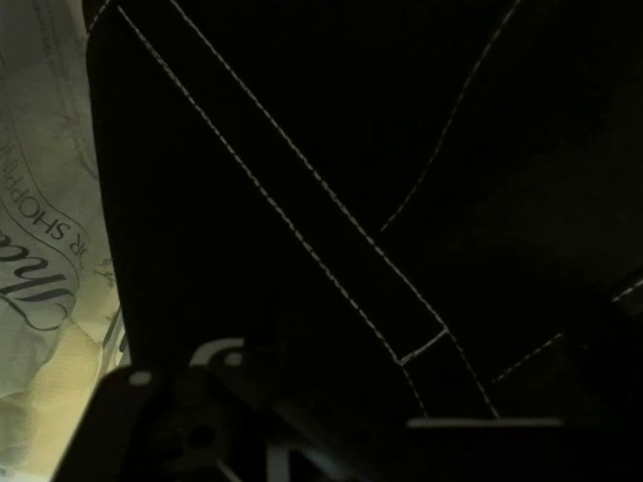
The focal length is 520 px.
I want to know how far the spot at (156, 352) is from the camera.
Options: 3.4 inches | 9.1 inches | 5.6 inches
9.1 inches
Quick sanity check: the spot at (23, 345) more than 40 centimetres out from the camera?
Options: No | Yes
No
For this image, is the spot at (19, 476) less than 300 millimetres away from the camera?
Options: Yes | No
No
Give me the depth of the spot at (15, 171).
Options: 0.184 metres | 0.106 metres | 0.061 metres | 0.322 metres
0.322 metres
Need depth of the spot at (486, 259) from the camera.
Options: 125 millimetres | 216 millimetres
216 millimetres
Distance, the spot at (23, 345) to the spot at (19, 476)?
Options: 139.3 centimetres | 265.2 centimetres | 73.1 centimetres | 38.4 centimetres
38.4 centimetres
